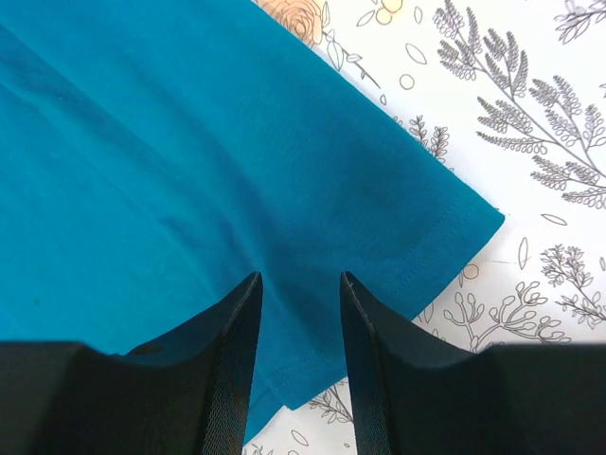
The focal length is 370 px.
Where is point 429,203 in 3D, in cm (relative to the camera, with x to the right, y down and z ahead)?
(5.4, -1.2, 15.8)

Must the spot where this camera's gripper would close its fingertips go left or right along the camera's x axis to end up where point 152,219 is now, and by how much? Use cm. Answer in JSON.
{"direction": "left", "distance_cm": 7.0}

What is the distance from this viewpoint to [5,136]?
7.12 inches

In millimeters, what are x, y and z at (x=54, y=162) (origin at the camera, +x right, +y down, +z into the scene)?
(-122, -34, 180)

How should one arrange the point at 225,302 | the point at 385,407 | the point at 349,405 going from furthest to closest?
the point at 349,405, the point at 225,302, the point at 385,407

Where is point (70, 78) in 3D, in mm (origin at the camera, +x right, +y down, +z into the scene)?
(-106, -70, 167)

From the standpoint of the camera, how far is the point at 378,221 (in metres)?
0.164

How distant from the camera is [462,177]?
0.158 metres

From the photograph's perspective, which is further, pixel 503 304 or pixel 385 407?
pixel 503 304

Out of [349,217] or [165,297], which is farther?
[165,297]

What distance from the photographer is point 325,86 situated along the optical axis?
0.156 meters

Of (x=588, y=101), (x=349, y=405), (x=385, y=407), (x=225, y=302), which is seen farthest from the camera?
(x=349, y=405)

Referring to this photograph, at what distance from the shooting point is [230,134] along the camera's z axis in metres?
0.166

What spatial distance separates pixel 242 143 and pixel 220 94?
0.024m

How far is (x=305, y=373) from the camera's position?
0.591 feet

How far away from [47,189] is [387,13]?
178 millimetres

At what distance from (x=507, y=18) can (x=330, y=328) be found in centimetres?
14.9

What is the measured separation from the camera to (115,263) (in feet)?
0.610

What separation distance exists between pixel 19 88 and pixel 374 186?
17.1cm

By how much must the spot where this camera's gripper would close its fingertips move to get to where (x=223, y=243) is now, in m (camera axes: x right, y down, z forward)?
(-0.036, -0.014, 0.025)

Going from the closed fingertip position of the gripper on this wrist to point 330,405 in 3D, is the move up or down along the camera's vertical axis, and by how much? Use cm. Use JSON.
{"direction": "down", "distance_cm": 6.8}

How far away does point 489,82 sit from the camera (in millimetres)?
150

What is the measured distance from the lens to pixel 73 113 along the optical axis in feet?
0.567

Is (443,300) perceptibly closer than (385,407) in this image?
No

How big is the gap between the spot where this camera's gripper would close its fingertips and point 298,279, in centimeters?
2.4

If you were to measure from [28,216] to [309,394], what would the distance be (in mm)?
168

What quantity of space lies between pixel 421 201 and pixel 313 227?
0.048 meters
